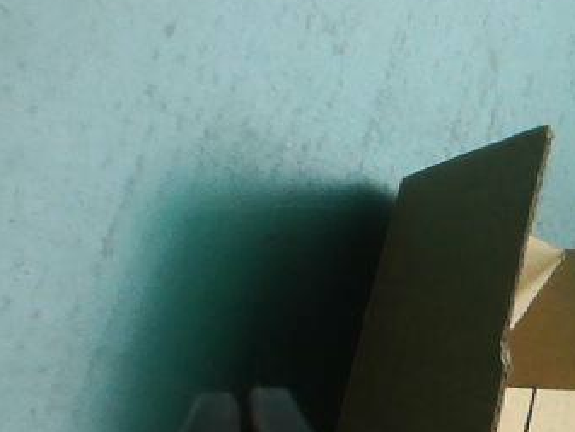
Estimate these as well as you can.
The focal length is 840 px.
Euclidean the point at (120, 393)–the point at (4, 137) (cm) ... 8.8
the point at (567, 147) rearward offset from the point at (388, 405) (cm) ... 14.5
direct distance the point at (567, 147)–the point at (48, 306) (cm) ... 27.3
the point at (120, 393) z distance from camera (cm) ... 26.5
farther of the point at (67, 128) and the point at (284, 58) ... point at (284, 58)
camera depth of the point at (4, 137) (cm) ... 24.5
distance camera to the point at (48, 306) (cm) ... 25.2
